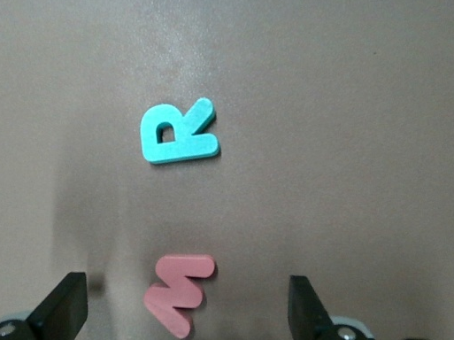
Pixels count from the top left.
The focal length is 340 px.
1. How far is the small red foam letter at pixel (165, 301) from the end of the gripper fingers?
roughly 20 millimeters
